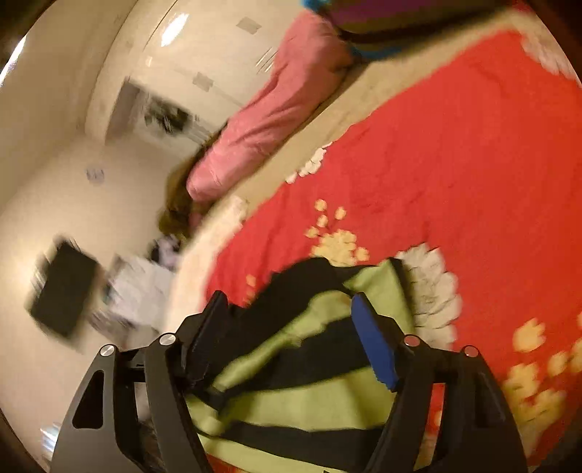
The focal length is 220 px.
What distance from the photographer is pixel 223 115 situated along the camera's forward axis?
217.1cm

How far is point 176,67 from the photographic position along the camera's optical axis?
1648mm

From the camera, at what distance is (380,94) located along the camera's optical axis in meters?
0.343

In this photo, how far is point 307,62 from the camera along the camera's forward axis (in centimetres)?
44.8

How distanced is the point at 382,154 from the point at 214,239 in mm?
609

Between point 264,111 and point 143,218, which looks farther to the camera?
point 143,218

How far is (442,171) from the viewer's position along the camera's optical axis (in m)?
0.176

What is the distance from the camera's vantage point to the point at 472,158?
150 mm

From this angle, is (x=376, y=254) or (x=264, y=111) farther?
(x=264, y=111)

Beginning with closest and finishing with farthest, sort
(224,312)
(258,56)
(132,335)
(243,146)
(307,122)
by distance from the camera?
(224,312) < (307,122) < (243,146) < (132,335) < (258,56)

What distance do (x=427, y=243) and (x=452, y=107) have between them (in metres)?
0.183

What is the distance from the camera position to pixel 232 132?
71.4 centimetres

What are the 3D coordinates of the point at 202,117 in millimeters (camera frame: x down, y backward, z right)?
(-1404, -2157, -1001)

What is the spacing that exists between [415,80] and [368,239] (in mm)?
322

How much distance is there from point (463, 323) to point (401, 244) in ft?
0.312

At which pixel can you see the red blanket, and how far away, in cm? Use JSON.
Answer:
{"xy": [455, 164], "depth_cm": 16.6}

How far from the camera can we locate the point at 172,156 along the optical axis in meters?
2.939

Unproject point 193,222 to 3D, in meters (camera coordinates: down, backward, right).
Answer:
(-0.089, -1.074, -0.494)
